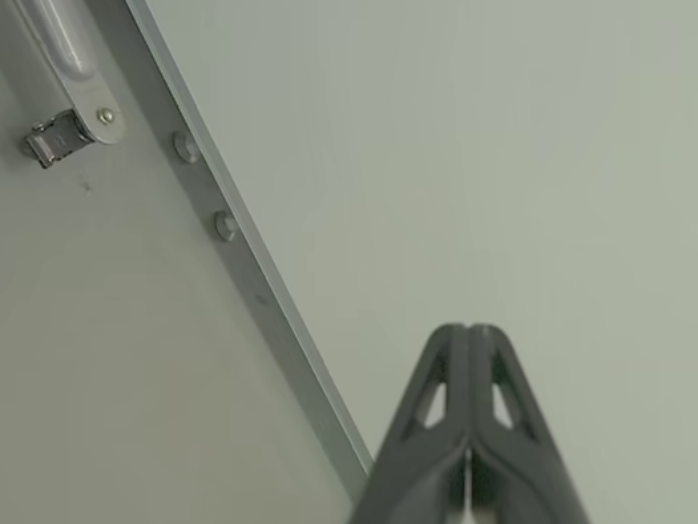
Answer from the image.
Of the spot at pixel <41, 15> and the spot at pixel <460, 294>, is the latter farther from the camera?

Yes

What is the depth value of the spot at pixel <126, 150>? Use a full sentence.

The spot at pixel <126, 150> is at a depth of 61.5 centimetres.

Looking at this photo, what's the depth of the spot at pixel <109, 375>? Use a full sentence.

The camera is separated from the spot at pixel <109, 375> by 56.4 centimetres.

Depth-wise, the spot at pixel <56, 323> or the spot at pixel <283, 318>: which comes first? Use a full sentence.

Between the spot at pixel <56, 323> and the spot at pixel <283, 318>, the one closer to the camera is the spot at pixel <56, 323>.

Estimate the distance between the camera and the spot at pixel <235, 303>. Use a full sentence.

Along the camera's viewing axis, the spot at pixel <235, 303> is 72.4 centimetres out.

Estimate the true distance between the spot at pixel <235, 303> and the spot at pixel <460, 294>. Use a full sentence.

The distance from the spot at pixel <235, 303> to the spot at pixel <460, 294> is 24.3 centimetres.

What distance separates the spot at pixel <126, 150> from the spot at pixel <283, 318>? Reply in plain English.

Straight-line distance, the spot at pixel <126, 150> to the spot at pixel <283, 318>: 27.5 centimetres.

